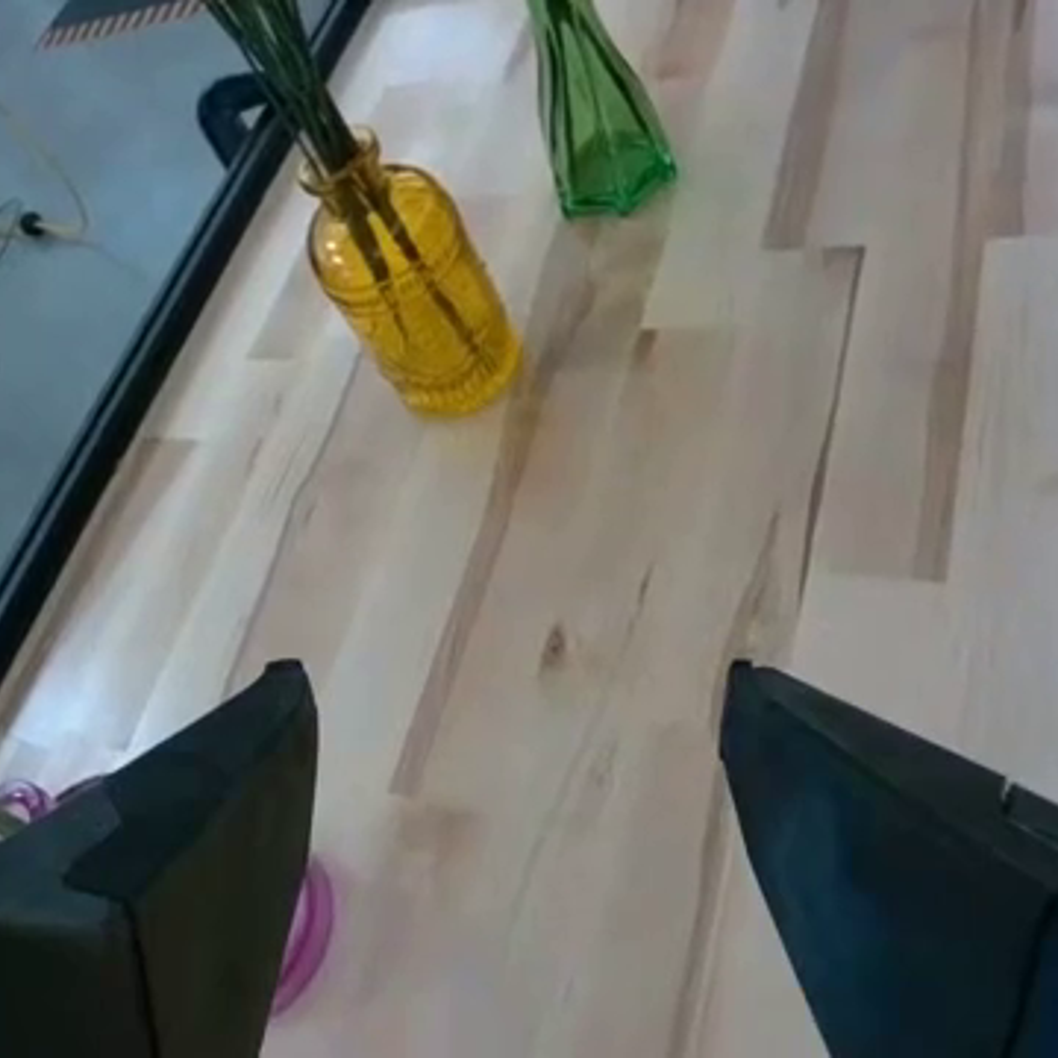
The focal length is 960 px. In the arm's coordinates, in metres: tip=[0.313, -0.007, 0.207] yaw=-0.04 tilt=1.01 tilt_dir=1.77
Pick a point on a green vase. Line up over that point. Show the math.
Green vase: pixel (609, 148)
Where the gripper would land: (741, 1009)
Error right in the picture ≈ 0.011 m, after correcting for the viewing angle (in raw pixels, the point is left of the landing spot)
Error up in the picture ≈ 0.359 m
Picture right, in the arm's axes = (cos(yaw), sin(yaw)) = (cos(-0.04), sin(-0.04)) = (0.999, -0.040)
Picture up, in the arm's axes = (-sin(yaw), cos(yaw)) = (0.040, 0.999)
Move = error right · picture right + error up · picture up = 0.011 · (0.999, -0.040) + 0.359 · (0.040, 0.999) = (0.025, 0.358) m
New position = tip + move = (0.313, -0.007) + (0.025, 0.358) = (0.338, 0.351) m
Length of the move = √(0.025² + 0.358²) = 0.359 m
Lined up before the move (within 0.02 m)? 0.359 ≥ 0.02, so no
